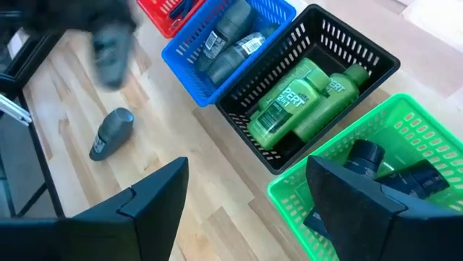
**For this image, determine the depth of the green bottle @ (x=340, y=93). Tell me briefly.**
Roughly 24.5 centimeters from the viewpoint.

**To aim at the black basket @ (x=319, y=38), where should the TCP go, across and up or down? Reply in plain English.**
9.5 centimeters to the right and 5.9 centimeters up in the end effector's frame.

**how to center the jaws on the green bottle @ (x=340, y=93)? left or right, up or down, how much
Tell me briefly.**
Roughly 10.4 centimeters to the right and 0.5 centimeters up.

**Straight-line distance, gripper fingertips to the green basket @ (x=398, y=125)? Tell me briefly.**
19.8 centimeters.

**Is the gripper going to be short of the black basket @ (x=319, y=38) even after moving 11 centimeters in the direction it points? Yes or no?**
Yes

